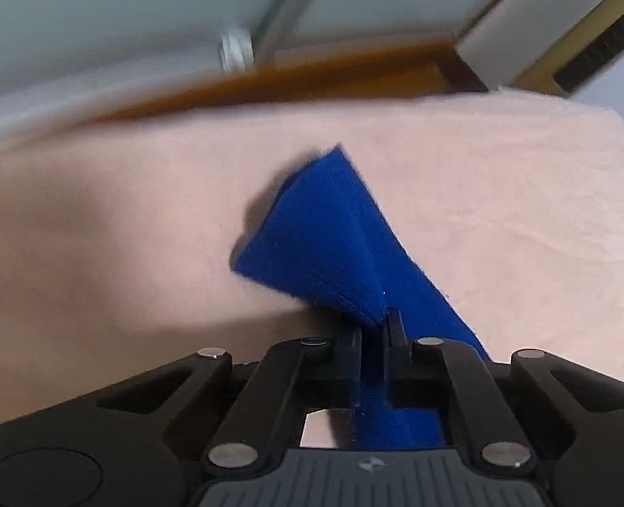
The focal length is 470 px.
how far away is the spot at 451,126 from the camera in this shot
9.5in
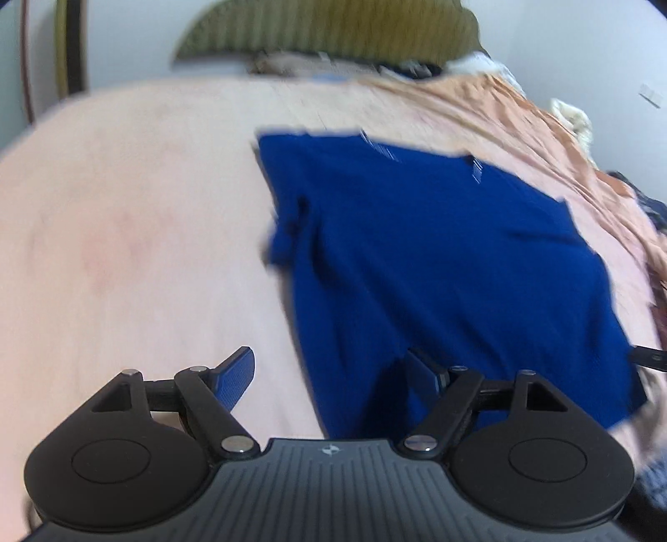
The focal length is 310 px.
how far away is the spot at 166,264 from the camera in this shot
7.7in
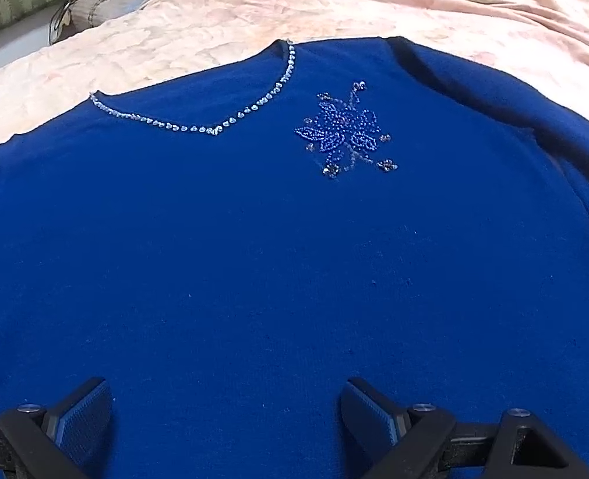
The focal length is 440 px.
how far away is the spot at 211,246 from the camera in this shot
8.8in
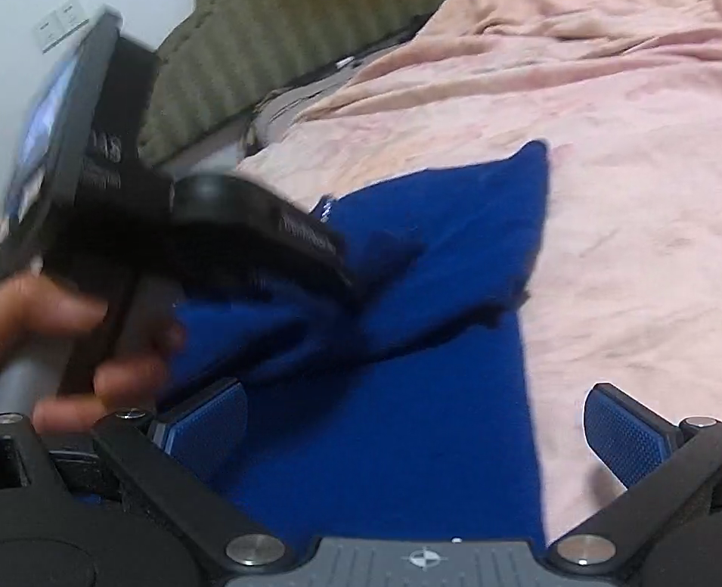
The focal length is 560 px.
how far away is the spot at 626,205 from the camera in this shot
10.5in
